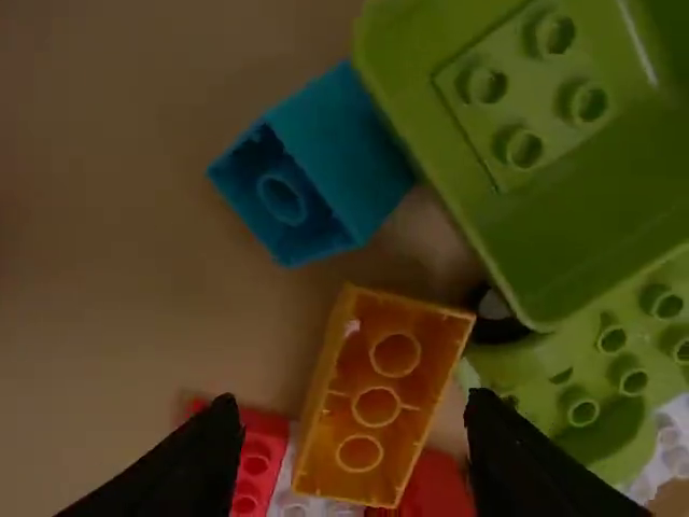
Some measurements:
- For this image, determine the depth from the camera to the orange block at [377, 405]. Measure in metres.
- 0.113 m
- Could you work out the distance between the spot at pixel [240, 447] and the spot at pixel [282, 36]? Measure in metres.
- 0.097 m
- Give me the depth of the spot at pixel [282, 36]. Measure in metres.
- 0.101 m
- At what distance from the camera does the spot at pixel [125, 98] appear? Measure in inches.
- 4.1 in
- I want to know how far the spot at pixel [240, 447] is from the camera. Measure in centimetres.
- 9.5 cm
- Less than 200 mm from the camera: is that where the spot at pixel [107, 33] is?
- yep
